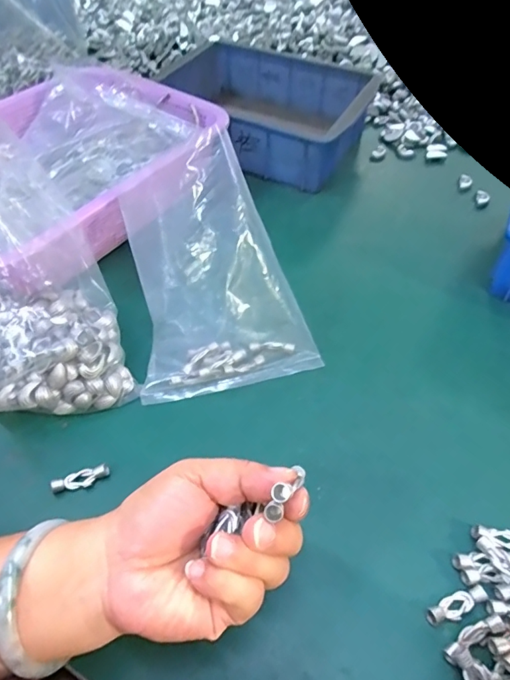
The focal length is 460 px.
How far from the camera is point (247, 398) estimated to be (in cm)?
36.4

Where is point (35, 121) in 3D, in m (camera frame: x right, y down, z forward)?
(-0.237, -0.237, 0.499)

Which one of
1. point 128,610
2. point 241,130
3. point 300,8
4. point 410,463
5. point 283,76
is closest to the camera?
point 128,610

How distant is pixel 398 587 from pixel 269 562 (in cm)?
11.6

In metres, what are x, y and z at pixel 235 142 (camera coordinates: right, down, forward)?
(-0.023, -0.227, 0.528)

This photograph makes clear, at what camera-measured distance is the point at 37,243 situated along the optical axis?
35.4cm

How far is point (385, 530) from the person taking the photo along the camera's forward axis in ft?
1.00

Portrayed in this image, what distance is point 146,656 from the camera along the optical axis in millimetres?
260

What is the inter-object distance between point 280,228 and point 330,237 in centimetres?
5.4

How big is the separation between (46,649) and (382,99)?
688 millimetres

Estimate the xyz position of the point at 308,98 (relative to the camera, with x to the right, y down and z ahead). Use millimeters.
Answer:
(72, -324, 619)

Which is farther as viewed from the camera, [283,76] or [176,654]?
[283,76]

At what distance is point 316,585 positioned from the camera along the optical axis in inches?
11.12

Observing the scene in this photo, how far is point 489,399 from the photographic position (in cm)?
36.5

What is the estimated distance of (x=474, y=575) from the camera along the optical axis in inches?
10.95

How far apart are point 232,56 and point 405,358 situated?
1.595ft

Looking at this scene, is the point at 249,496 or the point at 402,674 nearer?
the point at 249,496

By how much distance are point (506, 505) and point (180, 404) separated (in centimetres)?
24.2

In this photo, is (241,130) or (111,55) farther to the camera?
(111,55)

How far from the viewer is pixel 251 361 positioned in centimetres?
37.4

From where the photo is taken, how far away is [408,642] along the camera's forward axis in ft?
0.86

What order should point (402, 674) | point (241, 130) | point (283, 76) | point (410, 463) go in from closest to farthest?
point (402, 674) < point (410, 463) < point (241, 130) < point (283, 76)

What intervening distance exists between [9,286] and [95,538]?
0.591 ft
